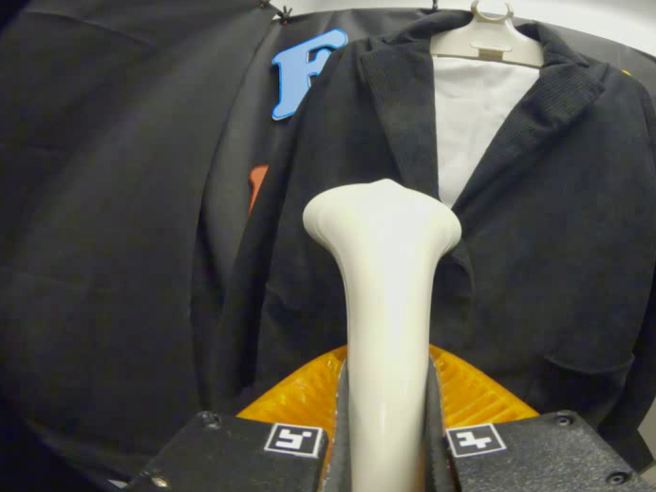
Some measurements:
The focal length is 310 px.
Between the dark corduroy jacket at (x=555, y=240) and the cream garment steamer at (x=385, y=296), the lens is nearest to the cream garment steamer.
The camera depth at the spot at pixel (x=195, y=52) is 24.5in.
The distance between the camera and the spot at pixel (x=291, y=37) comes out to 32.3in.
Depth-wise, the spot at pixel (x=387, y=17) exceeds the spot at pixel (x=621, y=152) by 21.3in.
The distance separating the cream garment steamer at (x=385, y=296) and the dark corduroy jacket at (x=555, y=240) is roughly 6.4in.
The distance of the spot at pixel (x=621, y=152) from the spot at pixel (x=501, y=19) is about 9.3in.
